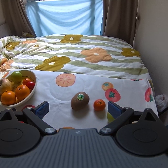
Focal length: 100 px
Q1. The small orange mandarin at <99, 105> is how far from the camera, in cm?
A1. about 27.8 cm

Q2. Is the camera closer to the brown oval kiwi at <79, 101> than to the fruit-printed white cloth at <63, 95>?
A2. yep

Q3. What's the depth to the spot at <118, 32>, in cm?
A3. about 122.6 cm

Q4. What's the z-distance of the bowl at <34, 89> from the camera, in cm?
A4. about 29.7 cm

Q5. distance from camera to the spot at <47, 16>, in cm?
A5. about 120.4 cm

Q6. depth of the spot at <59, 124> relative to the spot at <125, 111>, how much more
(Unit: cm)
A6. about 17.2 cm

